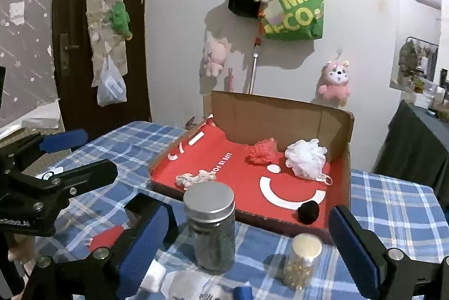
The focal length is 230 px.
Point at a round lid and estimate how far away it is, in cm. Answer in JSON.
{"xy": [208, 201], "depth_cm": 23.4}
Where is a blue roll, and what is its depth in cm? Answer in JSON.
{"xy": [241, 293], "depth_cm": 22.2}
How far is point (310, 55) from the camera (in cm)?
121.0
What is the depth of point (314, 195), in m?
0.429
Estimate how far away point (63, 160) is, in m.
0.484
